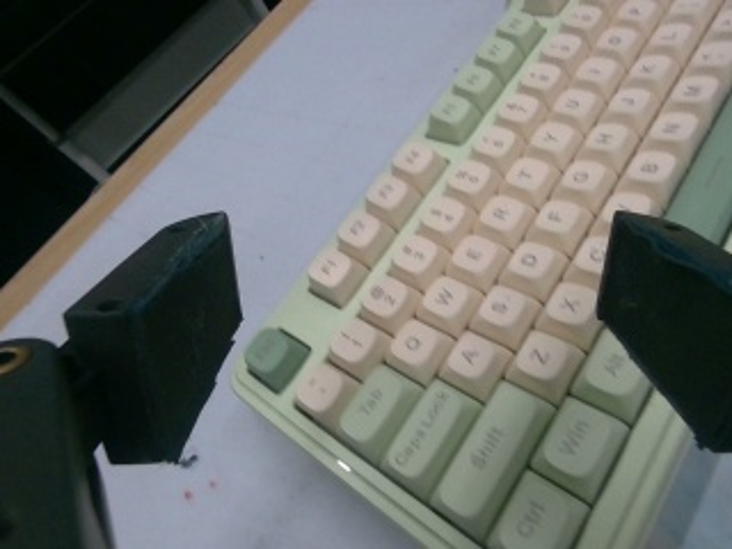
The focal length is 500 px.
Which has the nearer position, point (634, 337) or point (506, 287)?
point (634, 337)

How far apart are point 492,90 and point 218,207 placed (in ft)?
0.606

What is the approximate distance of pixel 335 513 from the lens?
174 mm

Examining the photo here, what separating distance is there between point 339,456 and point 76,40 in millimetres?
1619

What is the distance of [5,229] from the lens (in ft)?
4.744

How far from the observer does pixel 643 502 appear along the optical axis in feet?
0.391

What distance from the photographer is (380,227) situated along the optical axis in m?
0.190

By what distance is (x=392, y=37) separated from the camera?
34.0cm

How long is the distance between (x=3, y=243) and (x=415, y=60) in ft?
5.108

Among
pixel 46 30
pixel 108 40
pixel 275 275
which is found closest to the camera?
pixel 275 275

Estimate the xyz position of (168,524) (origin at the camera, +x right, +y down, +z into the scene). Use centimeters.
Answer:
(-7.8, 10.0, 20.1)

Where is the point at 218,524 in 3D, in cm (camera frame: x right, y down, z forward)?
(-5.6, 9.5, 19.1)

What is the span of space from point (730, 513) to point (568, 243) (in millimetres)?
86

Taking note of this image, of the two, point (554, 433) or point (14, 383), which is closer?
point (14, 383)

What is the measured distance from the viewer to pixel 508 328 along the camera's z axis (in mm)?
150

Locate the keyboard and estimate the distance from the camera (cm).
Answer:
[504,229], 17.0 cm

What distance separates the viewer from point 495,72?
21.4 centimetres

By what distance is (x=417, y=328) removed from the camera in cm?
16.3
